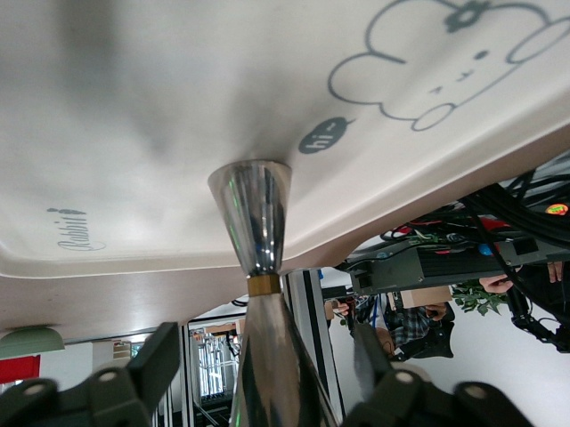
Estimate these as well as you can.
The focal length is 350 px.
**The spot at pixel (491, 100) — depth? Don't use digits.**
Thirteen centimetres

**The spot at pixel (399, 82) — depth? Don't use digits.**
Eleven centimetres

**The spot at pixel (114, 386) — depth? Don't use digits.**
Ten centimetres

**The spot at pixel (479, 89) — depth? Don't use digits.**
Twelve centimetres

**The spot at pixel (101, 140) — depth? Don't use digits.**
Twelve centimetres

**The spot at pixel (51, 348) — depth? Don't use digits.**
Seventy-six centimetres

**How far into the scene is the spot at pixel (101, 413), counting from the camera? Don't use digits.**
Nine centimetres

